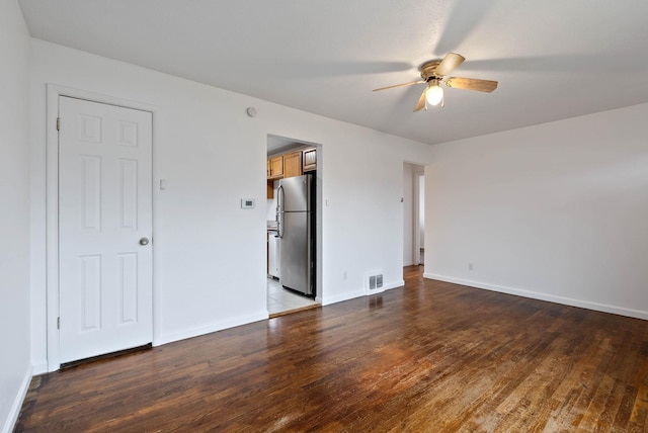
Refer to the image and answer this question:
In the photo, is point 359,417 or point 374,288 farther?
point 374,288

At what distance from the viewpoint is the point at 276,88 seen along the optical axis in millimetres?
3098

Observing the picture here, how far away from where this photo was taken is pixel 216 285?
10.2ft

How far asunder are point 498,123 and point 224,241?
13.2 ft

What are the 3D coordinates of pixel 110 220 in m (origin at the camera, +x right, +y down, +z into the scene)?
(-1.79, 0.03, 2.53)

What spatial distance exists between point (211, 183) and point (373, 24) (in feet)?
6.68

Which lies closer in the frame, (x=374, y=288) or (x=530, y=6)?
(x=530, y=6)

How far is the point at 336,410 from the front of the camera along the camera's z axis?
6.12ft

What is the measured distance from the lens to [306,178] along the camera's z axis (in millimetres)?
4191

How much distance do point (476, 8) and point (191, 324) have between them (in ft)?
11.2

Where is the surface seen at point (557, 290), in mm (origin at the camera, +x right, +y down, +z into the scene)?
(3235, 1032, 4172)

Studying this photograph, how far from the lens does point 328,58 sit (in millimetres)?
2498

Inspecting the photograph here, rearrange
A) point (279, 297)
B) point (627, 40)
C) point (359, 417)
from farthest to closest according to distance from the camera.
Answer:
point (279, 297), point (627, 40), point (359, 417)

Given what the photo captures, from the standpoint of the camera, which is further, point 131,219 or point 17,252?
point 131,219

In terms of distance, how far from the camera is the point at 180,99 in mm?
2877

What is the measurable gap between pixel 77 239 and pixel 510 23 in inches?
140

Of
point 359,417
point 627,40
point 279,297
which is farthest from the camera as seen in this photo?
point 279,297

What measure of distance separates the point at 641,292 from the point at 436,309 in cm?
233

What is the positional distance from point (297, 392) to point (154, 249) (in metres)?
1.76

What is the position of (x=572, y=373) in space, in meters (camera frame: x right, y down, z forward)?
(1.90, 1.20, 2.29)

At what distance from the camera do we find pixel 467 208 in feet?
16.9

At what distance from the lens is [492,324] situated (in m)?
3.34

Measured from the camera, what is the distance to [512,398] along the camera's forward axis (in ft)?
6.54
